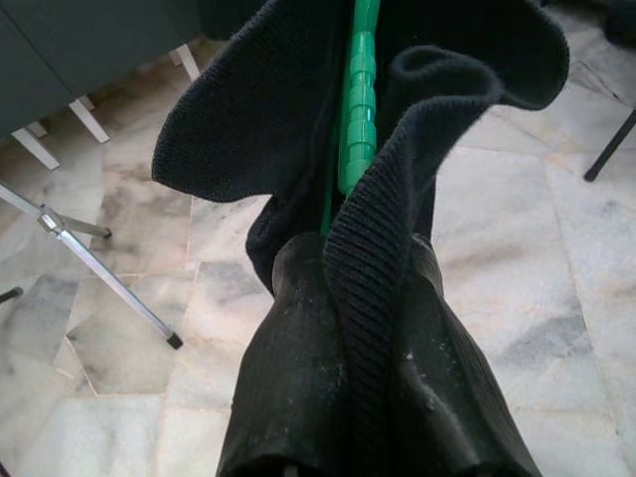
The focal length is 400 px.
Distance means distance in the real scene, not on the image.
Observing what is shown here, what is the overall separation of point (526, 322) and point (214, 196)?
0.861 m

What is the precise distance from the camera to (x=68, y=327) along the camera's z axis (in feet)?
3.255

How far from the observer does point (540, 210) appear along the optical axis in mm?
935

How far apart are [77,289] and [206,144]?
3.836 ft

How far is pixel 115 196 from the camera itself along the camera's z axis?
1.245 meters

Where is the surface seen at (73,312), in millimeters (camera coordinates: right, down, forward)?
(-635, 178, 1016)

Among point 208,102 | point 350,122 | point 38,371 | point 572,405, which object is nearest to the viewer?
point 208,102

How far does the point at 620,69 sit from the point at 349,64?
1.368m

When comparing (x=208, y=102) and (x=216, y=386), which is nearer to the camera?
(x=208, y=102)

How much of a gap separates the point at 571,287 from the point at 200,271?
0.849 metres

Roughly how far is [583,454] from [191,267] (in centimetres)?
90.1

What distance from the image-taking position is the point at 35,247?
1.180 meters

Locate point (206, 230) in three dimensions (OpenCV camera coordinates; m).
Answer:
(-0.314, -0.034, 1.093)

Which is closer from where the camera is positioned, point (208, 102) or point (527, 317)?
point (208, 102)

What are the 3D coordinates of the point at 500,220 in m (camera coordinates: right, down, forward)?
(0.422, -0.053, 0.942)

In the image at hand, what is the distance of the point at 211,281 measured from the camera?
995mm

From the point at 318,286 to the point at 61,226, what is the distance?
0.867 meters

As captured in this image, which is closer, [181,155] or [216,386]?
[181,155]

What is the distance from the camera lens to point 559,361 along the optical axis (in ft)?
2.491

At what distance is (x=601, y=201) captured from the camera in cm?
91.6

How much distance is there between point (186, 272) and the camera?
1.023 m

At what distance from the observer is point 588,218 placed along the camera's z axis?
90.2 cm

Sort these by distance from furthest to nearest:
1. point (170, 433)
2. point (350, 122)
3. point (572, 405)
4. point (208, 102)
point (170, 433) > point (572, 405) > point (350, 122) > point (208, 102)
